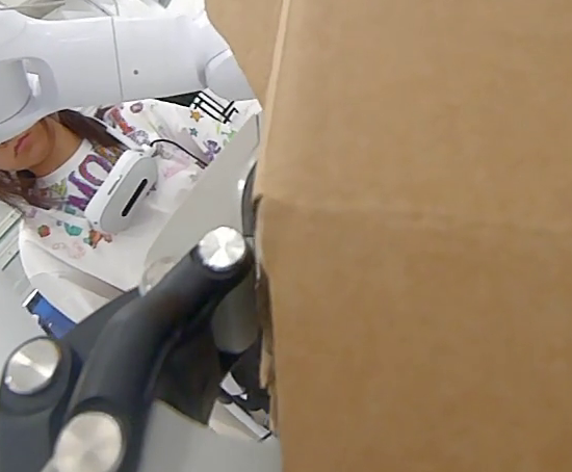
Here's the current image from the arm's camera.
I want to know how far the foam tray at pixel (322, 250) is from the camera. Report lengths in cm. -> This image doesn't seem to have a foam tray in it.
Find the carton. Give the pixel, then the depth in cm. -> (529, 260), 6.6 cm
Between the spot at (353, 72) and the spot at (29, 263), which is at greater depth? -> The spot at (29, 263)
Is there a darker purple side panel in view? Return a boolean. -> False
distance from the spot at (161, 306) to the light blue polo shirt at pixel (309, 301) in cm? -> No light blue polo shirt in view, so I can't say.
